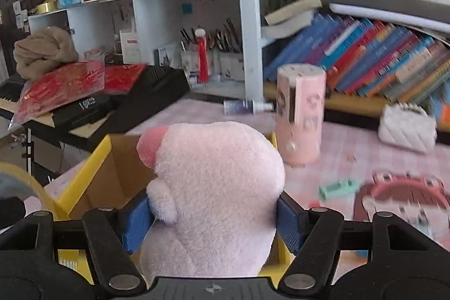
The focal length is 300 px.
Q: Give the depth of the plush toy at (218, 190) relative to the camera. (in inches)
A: 4.5 in
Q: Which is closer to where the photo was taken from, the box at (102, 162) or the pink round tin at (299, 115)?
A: The box
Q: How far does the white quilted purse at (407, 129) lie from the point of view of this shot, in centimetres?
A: 48.3 cm
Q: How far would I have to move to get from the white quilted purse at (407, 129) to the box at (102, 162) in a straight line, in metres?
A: 0.536 m
